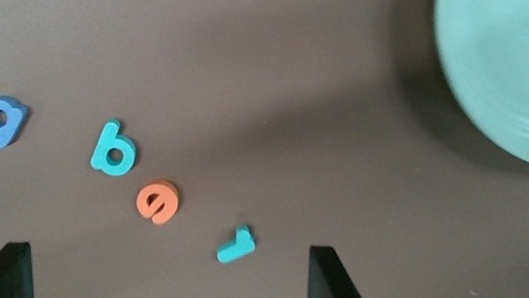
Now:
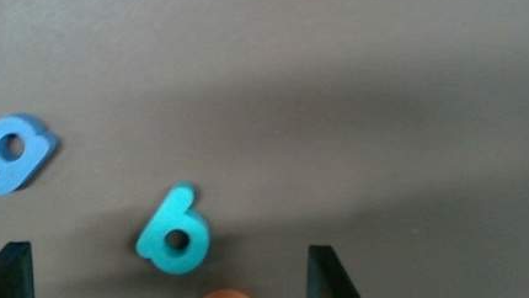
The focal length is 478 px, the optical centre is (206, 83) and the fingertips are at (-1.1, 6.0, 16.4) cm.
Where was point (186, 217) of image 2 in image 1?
[117, 140]
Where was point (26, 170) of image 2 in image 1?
[11, 131]
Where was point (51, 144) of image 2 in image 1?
[24, 112]
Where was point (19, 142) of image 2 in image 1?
[3, 114]
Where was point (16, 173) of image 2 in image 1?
[6, 133]
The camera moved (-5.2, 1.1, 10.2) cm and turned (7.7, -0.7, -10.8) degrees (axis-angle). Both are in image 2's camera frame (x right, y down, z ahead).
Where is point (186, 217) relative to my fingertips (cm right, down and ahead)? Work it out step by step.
Same point in image 1: (117, 140)
Lens distortion: small
With the camera's turn undone = (117, 140) rotated by (-7.7, 0.7, 10.8) degrees = (106, 188)
Parallax in x = 106 - 186 = -80 px
Pixels from centre = 106 - 206 = -100 px
Depth = (focal length × move right - pixels from centre × move ahead) / parallax = (478 × (-5.2) - (-100) × 10.2) / (-80) = (-2485.6 - (-1020)) / (-80) = -1465.6 / (-80) = 18.3 cm
Right of the camera = (x - centre x) × depth / focal length = (186 - 206) × 18.3 / 478 = -0.8 cm
Down from the camera = (y - centre y) × depth / focal length = (217 - 83) × 18.3 / 478 = 5.1 cm
Offset = (right, down, depth) - fingertips = (-0.8, 5.1, 18.3) - (-1.1, 6.0, 16.4) = (0.3, -0.9, 1.9) cm
Would closing now pinch that exact spot? no
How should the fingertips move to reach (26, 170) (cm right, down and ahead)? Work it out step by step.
Same point in image 1: (11, 131)
Lens distortion: small
With the camera's turn undone = (11, 131) rotated by (-7.7, 0.7, 10.8) degrees = (3, 159)
Parallax in x = 3 - 26 = -23 px
Pixels from centre = 3 - 206 = -203 px
Depth = (focal length × move right - pixels from centre × move ahead) / parallax = (478 × (-5.2) - (-203) × 10.2) / (-23) = (-2485.6 - (-2070.6)) / (-23) = -415 / (-23) = 18.0 cm
Right of the camera = (x - centre x) × depth / focal length = (26 - 206) × 18.0 / 478 = -6.8 cm
Down from the camera = (y - centre y) × depth / focal length = (170 - 83) × 18.0 / 478 = 3.3 cm
Offset = (right, down, depth) - fingertips = (-6.8, 3.3, 18.0) - (-1.1, 6.0, 16.4) = (-5.7, -2.7, 1.6) cm
Would closing now pinch that exact spot? no
